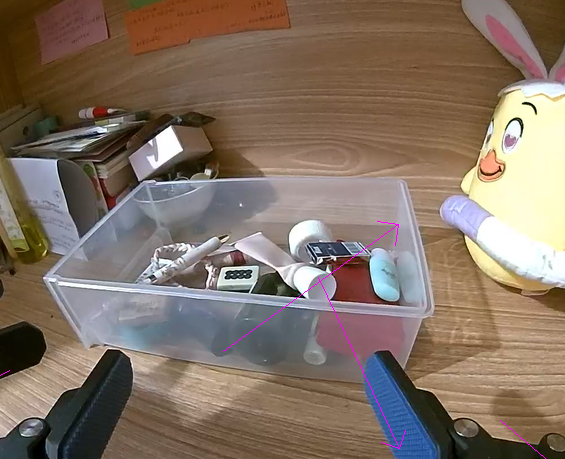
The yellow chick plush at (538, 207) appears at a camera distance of 19.8 centimetres.
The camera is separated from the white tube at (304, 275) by 22.1 centimetres.
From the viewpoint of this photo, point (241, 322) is 19.4 centimetres away.
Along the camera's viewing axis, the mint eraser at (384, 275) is 24.8 centimetres out.
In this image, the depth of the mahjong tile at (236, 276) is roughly 28.5 centimetres.
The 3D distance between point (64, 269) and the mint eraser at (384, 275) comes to 23.9 centimetres.
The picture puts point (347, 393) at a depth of 20.4 centimetres.
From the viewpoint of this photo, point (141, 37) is 36.7 centimetres away.
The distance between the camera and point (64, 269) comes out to 22.7 centimetres.
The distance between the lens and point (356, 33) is 31.2 centimetres.
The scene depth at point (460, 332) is 23.5 centimetres.
